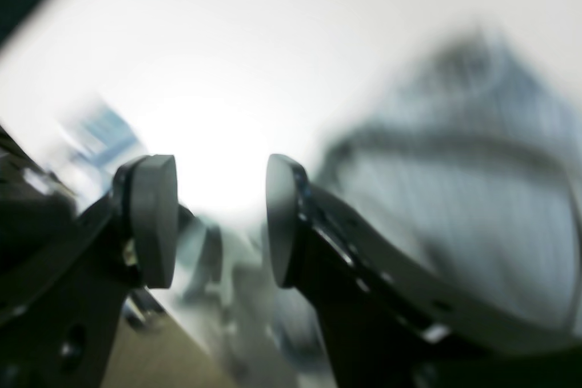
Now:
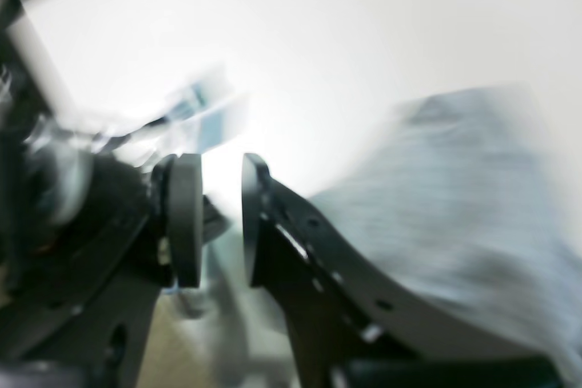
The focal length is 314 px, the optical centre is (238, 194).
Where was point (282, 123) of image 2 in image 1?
[235, 114]
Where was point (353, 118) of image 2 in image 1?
[302, 86]
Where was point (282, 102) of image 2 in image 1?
[229, 93]
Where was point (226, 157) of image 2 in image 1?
[190, 166]
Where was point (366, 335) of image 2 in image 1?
on the gripper
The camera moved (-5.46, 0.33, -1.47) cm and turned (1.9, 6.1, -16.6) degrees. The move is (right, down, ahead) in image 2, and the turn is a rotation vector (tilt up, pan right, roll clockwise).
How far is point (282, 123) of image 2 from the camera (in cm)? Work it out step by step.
Same point in image 1: (235, 114)
Lens distortion: small
Without the rotation = (235, 114) rotated by (-1.9, -6.1, 16.6) degrees = (223, 122)
Shift in x = 223 - 282 = -59 px
Pixels from centre = 223 - 238 = -15 px
Depth = (focal length * move right - pixels from centre * move ahead) / shift = (314 * (-5.46) - (-15) * (-1.47)) / (-59) = (-1714.44 - 22.05) / (-59) = -1736.49 / (-59) = 29.4 cm
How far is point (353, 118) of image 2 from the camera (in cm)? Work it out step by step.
Same point in image 1: (302, 86)
Lens distortion: small
Without the rotation = (302, 86) rotated by (-1.9, -6.1, 16.6) degrees = (293, 117)
Shift in x = 293 - 353 = -60 px
Pixels from centre = 293 - 238 = 55 px
Depth = (focal length * move right - pixels from centre * move ahead) / shift = (314 * (-5.46) - 55 * (-1.47)) / (-60) = (-1714.44 - (-80.85)) / (-60) = -1633.59 / (-60) = 27.2 cm
